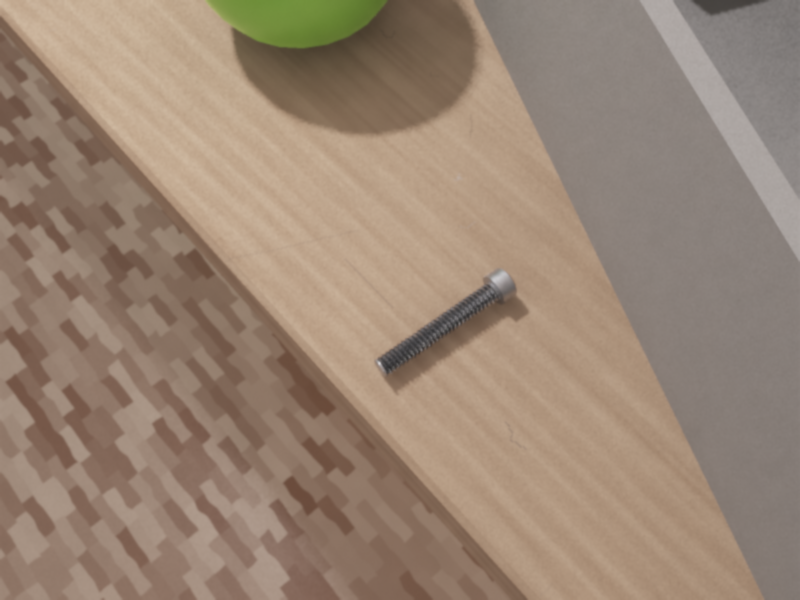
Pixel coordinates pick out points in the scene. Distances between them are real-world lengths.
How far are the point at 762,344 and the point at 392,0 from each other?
17.3 cm

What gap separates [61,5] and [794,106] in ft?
0.808

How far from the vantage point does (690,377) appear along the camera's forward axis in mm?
178

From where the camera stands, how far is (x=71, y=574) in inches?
33.00

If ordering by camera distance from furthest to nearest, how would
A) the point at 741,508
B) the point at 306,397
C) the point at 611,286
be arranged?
the point at 306,397 > the point at 611,286 > the point at 741,508

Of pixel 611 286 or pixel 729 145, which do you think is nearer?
pixel 729 145

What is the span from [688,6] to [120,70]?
0.192m

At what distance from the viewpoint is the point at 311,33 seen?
0.217 m

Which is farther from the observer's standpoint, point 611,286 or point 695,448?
point 611,286

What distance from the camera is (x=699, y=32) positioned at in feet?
0.794

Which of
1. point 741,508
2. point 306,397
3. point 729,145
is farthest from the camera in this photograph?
point 306,397

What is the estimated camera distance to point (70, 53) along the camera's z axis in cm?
24.5

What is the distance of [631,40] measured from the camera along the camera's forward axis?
160 mm

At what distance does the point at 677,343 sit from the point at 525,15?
0.341 ft

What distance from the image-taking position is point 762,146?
0.137 meters

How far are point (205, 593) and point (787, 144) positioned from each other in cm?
79.2

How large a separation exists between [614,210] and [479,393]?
0.060 meters

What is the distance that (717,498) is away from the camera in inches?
7.19

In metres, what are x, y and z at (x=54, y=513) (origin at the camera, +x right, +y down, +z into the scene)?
(-0.410, 0.253, 0.866)

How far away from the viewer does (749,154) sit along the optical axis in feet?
0.446

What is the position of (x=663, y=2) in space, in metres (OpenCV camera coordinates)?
(0.055, -0.062, 0.152)

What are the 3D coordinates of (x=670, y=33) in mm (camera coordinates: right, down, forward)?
(55, -54, 148)

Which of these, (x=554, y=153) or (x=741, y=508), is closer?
(x=741, y=508)
